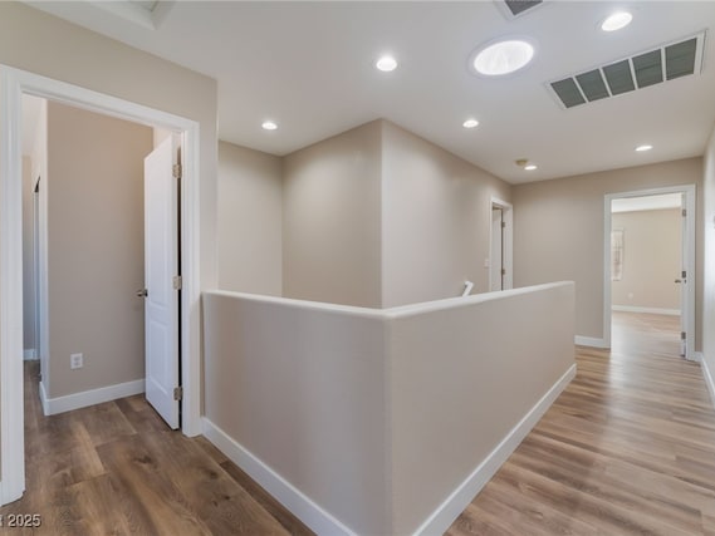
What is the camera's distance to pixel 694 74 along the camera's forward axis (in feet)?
7.40

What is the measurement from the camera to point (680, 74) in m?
2.27

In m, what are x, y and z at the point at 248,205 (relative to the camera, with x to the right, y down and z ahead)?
(-1.23, -0.71, 3.93)

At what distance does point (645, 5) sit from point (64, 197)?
4.06m

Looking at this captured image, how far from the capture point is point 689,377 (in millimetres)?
3397

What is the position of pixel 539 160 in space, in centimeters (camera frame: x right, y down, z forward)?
(231, -137, 423)

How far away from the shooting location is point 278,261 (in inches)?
165

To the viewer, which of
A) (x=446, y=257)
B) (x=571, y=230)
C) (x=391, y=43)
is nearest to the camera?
(x=391, y=43)

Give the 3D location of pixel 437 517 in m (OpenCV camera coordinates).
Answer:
(0.34, 1.05, 1.42)

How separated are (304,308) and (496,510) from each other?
1326 mm

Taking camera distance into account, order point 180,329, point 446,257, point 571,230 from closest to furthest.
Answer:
point 180,329
point 446,257
point 571,230

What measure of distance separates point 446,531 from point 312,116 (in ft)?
10.1

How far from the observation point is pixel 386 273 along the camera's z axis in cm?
307

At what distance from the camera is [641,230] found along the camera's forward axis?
25.5 feet

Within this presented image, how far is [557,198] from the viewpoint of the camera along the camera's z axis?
16.8 feet

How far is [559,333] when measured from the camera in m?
2.95

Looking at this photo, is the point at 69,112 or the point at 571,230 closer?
the point at 69,112

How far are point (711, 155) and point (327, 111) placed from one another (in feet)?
12.0

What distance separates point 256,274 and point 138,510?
8.38 ft

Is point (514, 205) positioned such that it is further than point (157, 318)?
Yes

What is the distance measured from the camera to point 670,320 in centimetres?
667

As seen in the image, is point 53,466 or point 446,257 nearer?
point 53,466

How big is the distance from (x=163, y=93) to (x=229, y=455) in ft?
7.48
